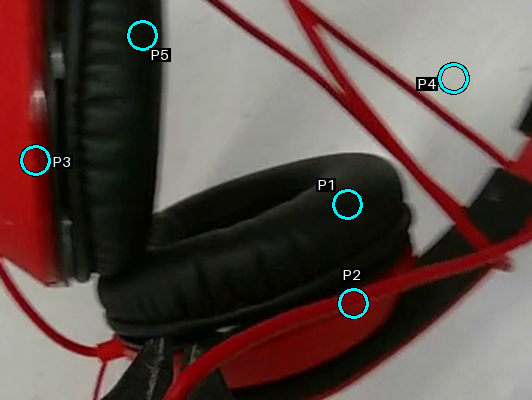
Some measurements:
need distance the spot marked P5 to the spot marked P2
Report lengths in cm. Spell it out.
Seven centimetres.

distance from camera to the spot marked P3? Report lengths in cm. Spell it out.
Thirteen centimetres.

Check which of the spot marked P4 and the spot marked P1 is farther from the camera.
The spot marked P4.

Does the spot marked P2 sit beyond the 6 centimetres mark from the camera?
Yes.

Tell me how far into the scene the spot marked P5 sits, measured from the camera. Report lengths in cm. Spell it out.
Fourteen centimetres.

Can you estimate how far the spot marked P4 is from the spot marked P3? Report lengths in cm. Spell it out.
Twenty-four centimetres.

